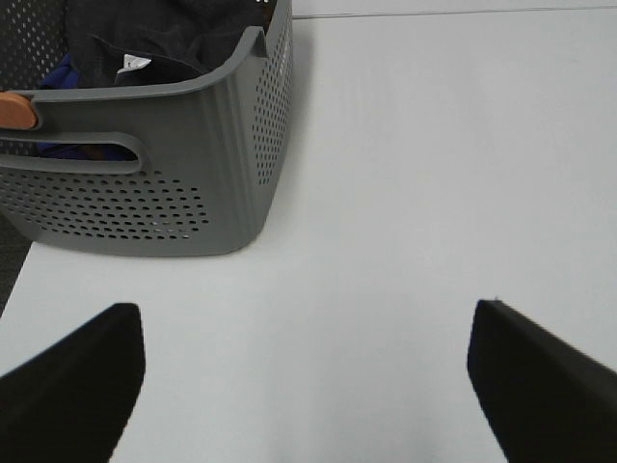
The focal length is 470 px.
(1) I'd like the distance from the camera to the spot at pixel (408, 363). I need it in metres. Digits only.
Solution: 0.366
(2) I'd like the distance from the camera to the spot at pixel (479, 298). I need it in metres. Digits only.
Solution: 0.398
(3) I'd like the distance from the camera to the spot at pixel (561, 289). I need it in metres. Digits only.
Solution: 0.400
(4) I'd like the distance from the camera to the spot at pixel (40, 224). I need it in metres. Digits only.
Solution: 0.412
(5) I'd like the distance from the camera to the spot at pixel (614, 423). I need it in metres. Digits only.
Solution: 0.071
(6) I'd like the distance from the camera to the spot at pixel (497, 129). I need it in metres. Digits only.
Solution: 0.528
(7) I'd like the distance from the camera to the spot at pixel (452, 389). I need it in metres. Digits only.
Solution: 0.352
